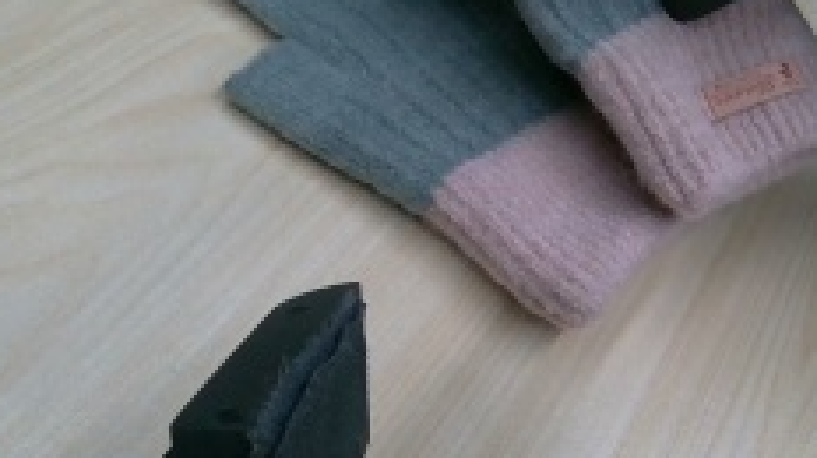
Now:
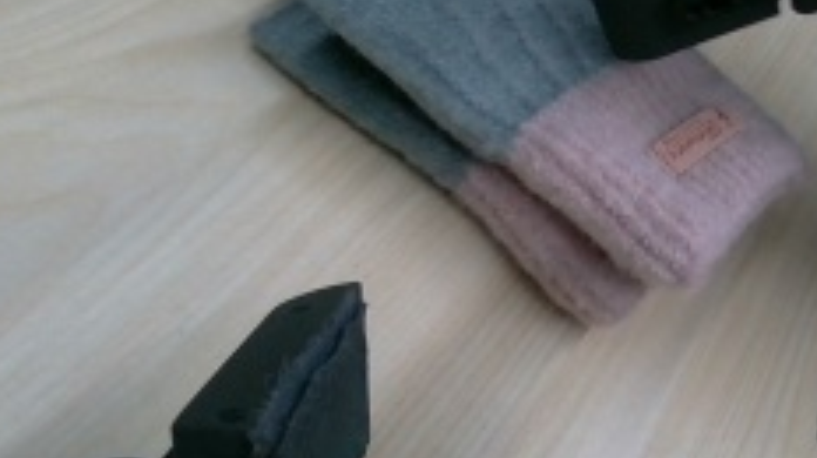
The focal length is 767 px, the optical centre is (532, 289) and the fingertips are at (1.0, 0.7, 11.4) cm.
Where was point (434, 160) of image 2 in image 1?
[404, 189]
